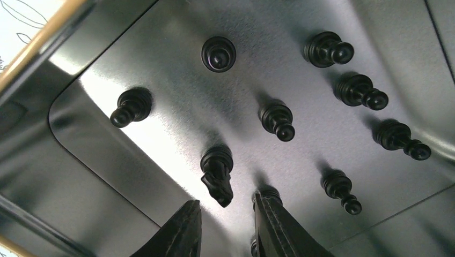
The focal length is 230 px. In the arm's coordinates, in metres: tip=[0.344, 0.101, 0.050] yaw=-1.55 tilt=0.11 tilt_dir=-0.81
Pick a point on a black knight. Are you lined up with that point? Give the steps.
Black knight: pixel (217, 174)
Going straight down, the gripper lands at: (231, 198)
Gap right in the picture ≈ -0.006 m
Gap up in the picture ≈ 0.006 m
Picture right, in the arm's axes = (cos(yaw), sin(yaw)) = (cos(-1.55), sin(-1.55)) = (0.021, -1.000)
Picture up, in the arm's axes = (-sin(yaw), cos(yaw)) = (1.000, 0.021)
Move = gap right · picture right + gap up · picture up = -0.006 · (0.021, -1.000) + 0.006 · (1.000, 0.021) = (0.006, 0.006) m
New position = tip + move = (0.344, 0.101) + (0.006, 0.006) = (0.350, 0.107) m
Length of the move = √(0.006² + 0.006²) = 0.008 m
Lined up (within 0.02 m)? 0.008 < 0.02, so yes
